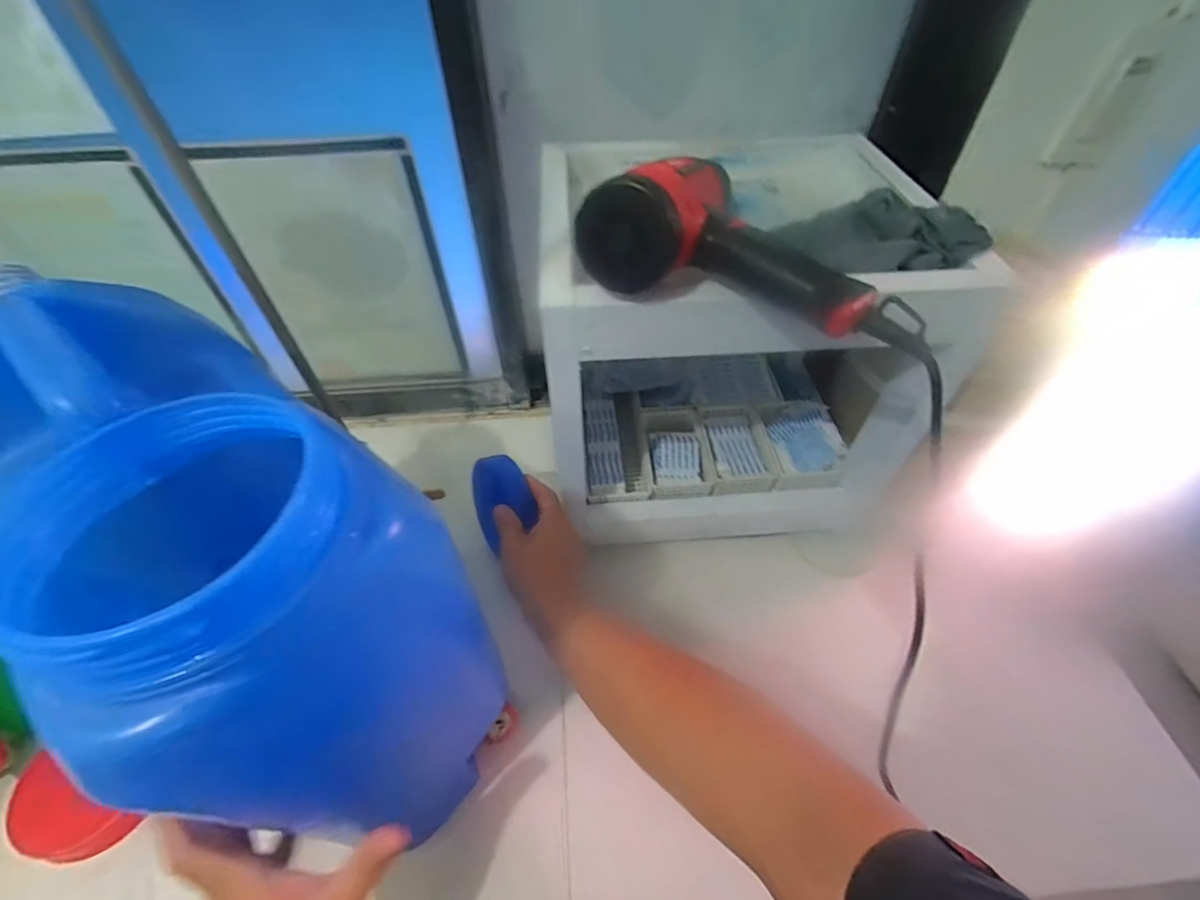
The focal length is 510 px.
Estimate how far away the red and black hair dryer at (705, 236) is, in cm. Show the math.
Edge pixels: (579, 260), (921, 332)
True size ~ 23.3 cm
Apparent size = sqrt((921 - 579)**2 + (332 - 260)**2) = 349 px
Depth = focal length * true size / apparent size = 510 * 23.3 / 349 = 34.0 cm
